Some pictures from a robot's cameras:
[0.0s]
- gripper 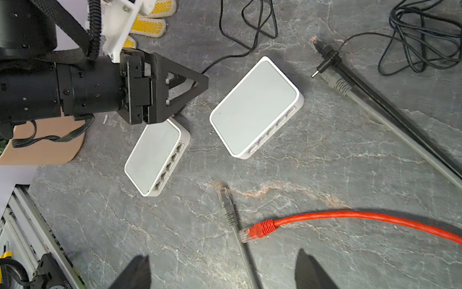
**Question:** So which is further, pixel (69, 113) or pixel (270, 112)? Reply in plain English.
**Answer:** Pixel (270, 112), I'd say.

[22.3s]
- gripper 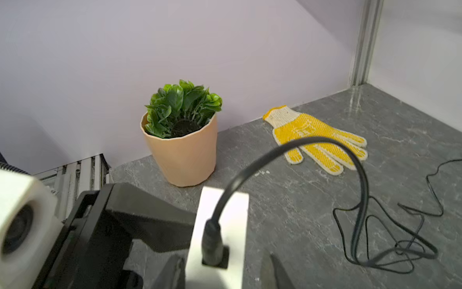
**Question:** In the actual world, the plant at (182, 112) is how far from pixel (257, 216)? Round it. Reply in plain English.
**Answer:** About 21 cm.

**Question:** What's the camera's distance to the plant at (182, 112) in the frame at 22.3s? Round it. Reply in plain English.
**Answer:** 45 cm or so.

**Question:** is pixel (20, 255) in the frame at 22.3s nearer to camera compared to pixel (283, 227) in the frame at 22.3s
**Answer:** yes

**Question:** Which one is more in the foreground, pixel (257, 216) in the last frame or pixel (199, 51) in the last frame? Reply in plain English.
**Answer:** Pixel (257, 216) in the last frame, it seems.

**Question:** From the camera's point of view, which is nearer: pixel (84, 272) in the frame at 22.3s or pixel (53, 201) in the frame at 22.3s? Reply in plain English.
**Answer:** Pixel (53, 201) in the frame at 22.3s is in front.

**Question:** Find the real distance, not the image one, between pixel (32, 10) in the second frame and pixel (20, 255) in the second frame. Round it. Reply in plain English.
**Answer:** Best guess: 46 cm.

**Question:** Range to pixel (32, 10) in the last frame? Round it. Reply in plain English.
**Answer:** Pixel (32, 10) in the last frame sits about 41 cm away.

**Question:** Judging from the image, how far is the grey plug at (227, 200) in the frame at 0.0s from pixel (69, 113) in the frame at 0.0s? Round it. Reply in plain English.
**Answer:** I'd say 19 cm.

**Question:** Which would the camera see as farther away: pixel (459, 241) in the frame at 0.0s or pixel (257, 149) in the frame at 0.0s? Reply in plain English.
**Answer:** Probably pixel (257, 149) in the frame at 0.0s.

